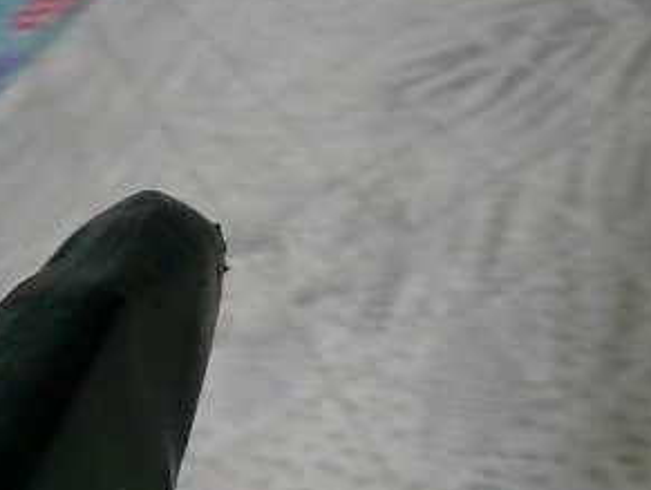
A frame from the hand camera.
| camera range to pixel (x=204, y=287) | 4 in. |
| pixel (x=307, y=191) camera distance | 29 in. |
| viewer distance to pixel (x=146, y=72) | 41 in. |
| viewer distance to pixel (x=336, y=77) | 34 in. |
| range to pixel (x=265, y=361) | 24 in. |
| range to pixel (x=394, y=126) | 30 in. |
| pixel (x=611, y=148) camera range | 25 in. |
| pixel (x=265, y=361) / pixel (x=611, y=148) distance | 11 in. |
